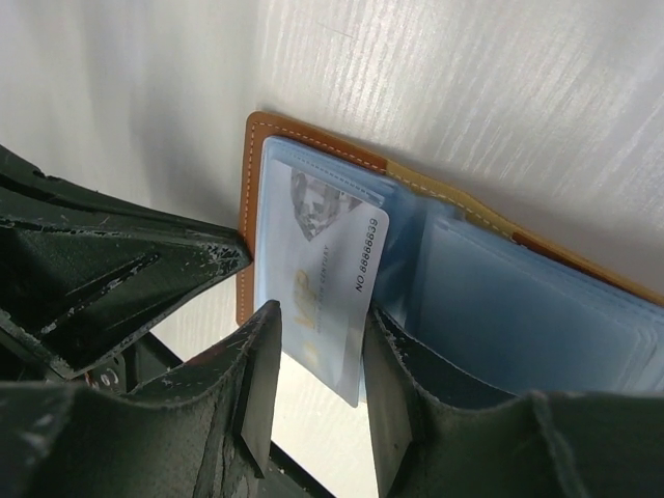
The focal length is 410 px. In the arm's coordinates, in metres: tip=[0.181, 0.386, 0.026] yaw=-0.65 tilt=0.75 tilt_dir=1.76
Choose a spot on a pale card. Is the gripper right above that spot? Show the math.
Pale card: at (332, 258)
Going straight down, the gripper lands at: (321, 307)
Error right in the picture ~ 0.006 m
Error up in the picture ~ 0.022 m
Picture right, in the arm's axes = (cos(yaw), sin(yaw)) = (cos(-0.65), sin(-0.65)) = (0.796, -0.605)
Picture up, in the arm's axes = (-sin(yaw), cos(yaw)) = (0.605, 0.796)
Move = error right * picture right + error up * picture up = 0.006 * (0.796, -0.605) + 0.022 * (0.605, 0.796) = (0.018, 0.014) m
Goal = tip + move = (0.181, 0.386) + (0.018, 0.014) = (0.199, 0.400) m
Length of the move = sqrt(0.018**2 + 0.014**2) = 0.023 m
Lined up (within 0.02 m)? 0.023 >= 0.02, so no
